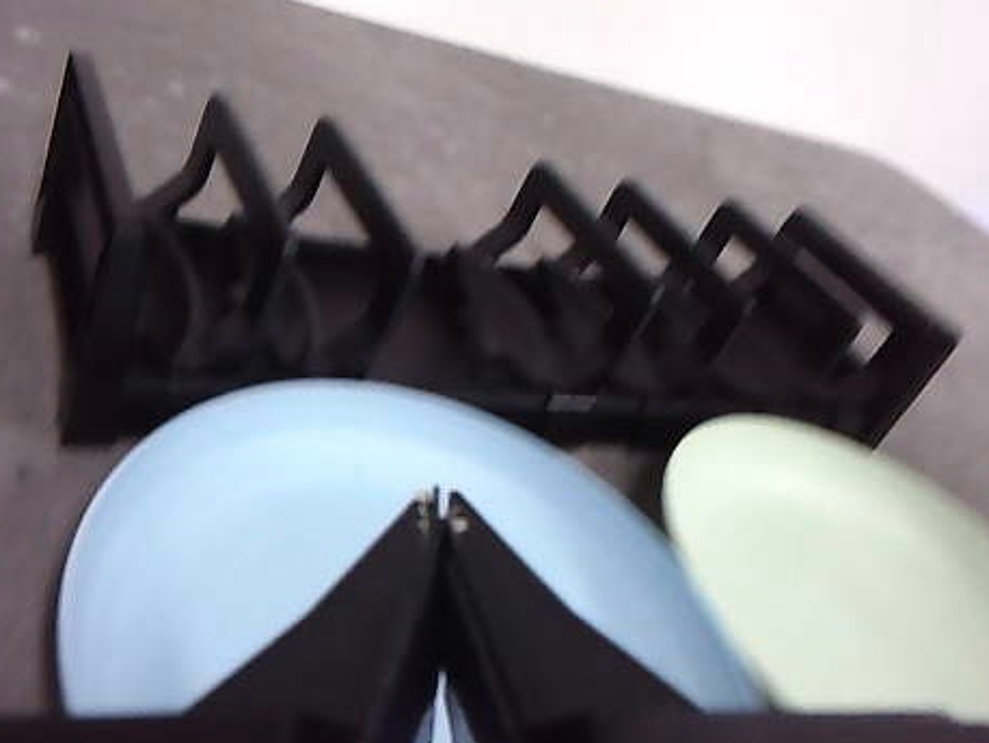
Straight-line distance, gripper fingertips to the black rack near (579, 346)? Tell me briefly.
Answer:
My estimate: 324 millimetres.
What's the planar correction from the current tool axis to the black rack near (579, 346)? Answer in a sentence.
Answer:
Move the gripper 62 millimetres to the right and 91 millimetres down.
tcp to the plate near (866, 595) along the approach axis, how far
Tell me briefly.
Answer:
Roughly 238 millimetres.
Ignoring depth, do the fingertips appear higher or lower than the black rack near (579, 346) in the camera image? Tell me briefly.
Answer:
The fingertips are lower in the camera image.
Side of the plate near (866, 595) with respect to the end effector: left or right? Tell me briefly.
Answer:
Right, no doubt.
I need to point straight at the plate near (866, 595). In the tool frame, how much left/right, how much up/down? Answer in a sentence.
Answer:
The in-plane displacement from the gripper axis to the plate near (866, 595) amounts to 175 millimetres to the right and 175 millimetres down.
